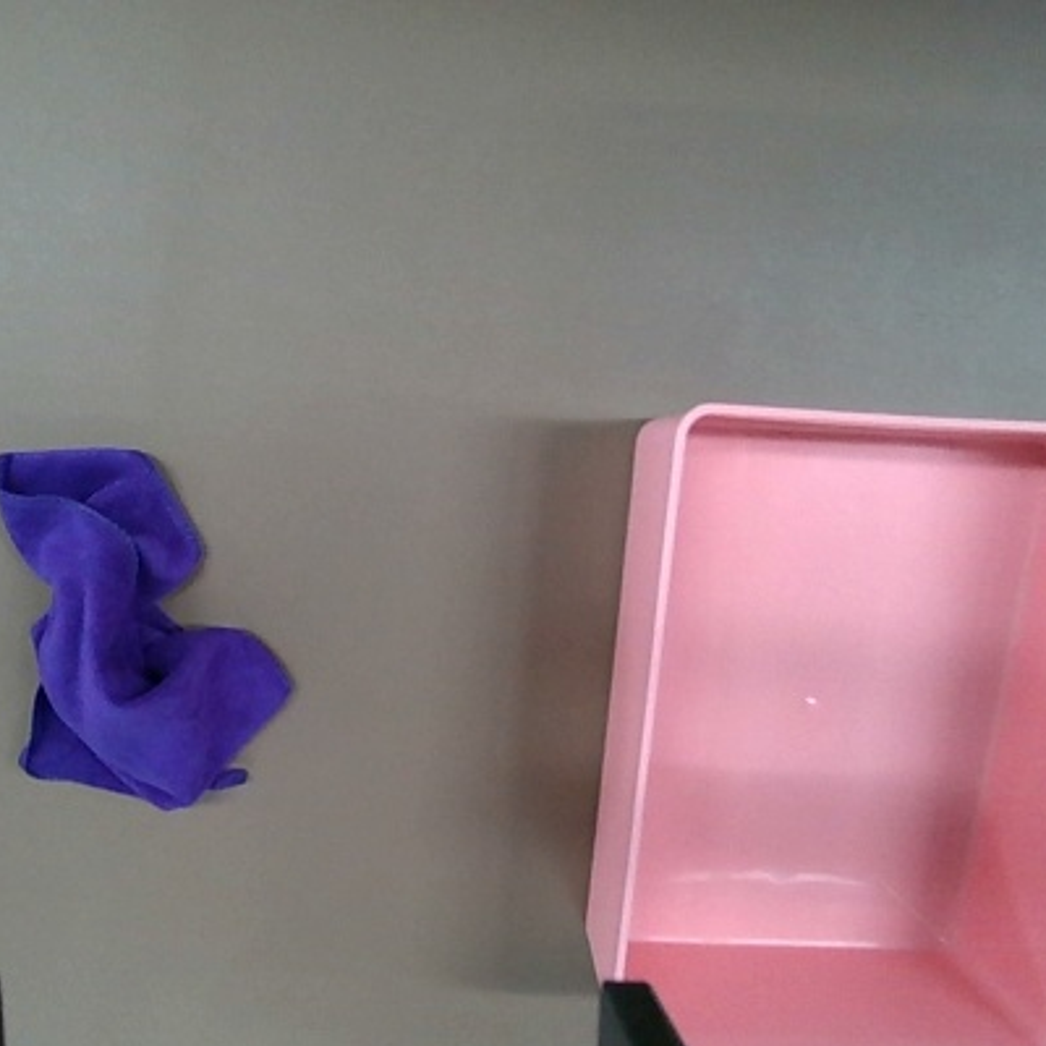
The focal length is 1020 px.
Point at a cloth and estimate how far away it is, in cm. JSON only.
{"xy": [132, 662], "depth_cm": 51.5}
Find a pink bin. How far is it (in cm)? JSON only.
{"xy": [634, 788], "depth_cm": 47.7}
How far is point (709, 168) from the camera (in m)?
0.49
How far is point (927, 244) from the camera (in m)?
0.50
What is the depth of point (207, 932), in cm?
59.1
